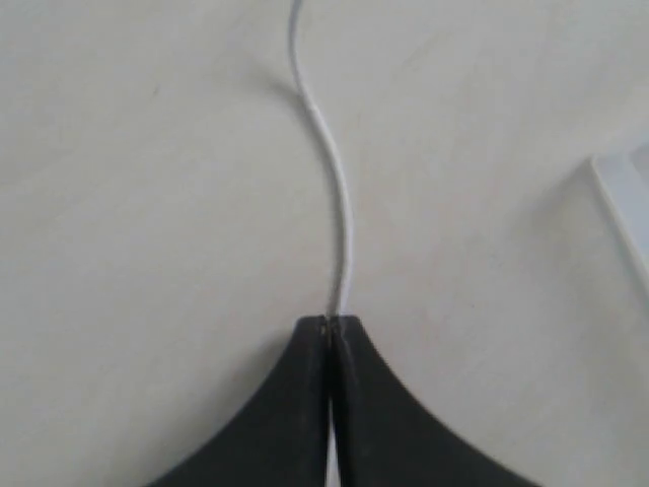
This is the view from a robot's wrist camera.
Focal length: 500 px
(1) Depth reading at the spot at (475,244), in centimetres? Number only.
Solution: 13
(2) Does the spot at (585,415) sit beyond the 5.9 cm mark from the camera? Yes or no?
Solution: yes
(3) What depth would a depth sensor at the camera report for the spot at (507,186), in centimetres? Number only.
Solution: 13
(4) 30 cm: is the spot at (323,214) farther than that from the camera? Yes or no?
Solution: no
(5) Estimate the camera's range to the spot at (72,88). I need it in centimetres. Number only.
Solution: 12
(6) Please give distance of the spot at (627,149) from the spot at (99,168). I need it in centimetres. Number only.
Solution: 13
